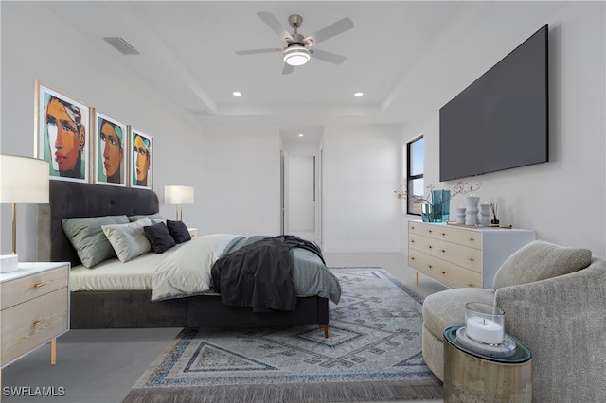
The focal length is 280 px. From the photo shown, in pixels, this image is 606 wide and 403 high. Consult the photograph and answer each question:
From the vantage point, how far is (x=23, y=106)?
6.77 ft

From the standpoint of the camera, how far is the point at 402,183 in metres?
5.69

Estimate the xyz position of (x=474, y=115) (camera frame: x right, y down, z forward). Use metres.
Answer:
(1.93, -0.96, 3.12)

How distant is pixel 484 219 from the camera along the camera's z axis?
287 cm

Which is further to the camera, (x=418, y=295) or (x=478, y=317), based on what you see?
(x=418, y=295)

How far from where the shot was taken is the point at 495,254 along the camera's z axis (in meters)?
2.38

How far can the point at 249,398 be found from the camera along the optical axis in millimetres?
1509

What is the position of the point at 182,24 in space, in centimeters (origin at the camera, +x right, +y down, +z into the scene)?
(-124, -182, 284)

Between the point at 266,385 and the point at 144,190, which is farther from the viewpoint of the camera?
the point at 144,190

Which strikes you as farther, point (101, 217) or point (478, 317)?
point (101, 217)

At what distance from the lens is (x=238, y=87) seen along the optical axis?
14.5ft

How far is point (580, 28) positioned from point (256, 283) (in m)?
3.00

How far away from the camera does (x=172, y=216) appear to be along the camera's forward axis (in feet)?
15.0

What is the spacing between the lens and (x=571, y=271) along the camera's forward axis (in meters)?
1.45

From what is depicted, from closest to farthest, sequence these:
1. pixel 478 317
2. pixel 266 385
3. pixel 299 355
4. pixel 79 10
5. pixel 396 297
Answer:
pixel 478 317, pixel 266 385, pixel 299 355, pixel 79 10, pixel 396 297

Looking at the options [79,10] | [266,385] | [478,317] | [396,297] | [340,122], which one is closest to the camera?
[478,317]

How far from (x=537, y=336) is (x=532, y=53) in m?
2.26

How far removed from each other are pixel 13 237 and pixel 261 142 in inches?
177

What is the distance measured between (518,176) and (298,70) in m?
2.89

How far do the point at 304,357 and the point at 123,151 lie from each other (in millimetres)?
3014

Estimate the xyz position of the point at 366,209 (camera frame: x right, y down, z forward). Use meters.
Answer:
(1.33, 0.17, 5.78)

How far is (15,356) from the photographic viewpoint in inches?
56.1

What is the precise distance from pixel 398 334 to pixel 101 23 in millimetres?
3672
